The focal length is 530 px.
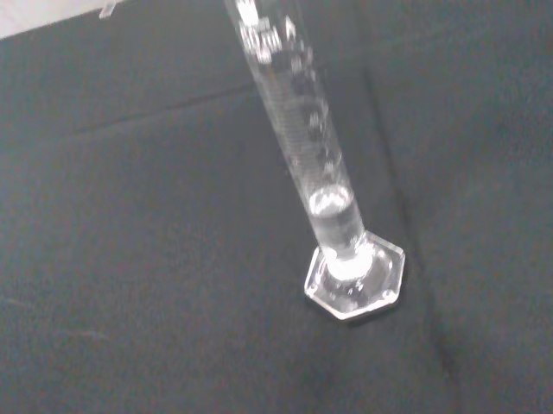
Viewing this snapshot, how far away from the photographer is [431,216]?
1.108 ft

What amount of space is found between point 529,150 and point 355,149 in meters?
0.119

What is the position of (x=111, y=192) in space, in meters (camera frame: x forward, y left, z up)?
(0.459, 0.145, 0.013)

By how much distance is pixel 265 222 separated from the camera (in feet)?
1.239

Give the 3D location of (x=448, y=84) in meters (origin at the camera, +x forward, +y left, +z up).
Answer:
(0.427, -0.137, 0.100)

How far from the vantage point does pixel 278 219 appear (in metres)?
0.377

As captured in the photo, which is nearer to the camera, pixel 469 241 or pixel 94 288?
pixel 469 241

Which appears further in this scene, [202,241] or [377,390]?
[202,241]

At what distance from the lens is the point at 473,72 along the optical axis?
42.9 centimetres

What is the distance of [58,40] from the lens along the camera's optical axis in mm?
750

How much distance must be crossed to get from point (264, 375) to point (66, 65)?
1.786 feet

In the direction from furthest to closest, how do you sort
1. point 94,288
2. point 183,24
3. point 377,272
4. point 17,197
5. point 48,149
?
1. point 183,24
2. point 48,149
3. point 17,197
4. point 94,288
5. point 377,272

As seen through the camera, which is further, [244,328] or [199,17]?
[199,17]

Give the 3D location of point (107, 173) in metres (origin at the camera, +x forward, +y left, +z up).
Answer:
(0.482, 0.156, 0.031)

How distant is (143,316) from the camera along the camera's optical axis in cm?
35.1

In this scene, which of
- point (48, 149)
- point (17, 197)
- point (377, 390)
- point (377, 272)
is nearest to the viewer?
point (377, 390)

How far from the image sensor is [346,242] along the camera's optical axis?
287 mm

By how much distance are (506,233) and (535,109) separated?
11.8cm

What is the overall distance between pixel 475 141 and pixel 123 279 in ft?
0.880

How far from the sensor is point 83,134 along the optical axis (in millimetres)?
545

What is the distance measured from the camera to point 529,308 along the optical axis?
0.276 m

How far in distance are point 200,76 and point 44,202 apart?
20.1 centimetres

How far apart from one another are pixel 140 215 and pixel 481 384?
0.281 m
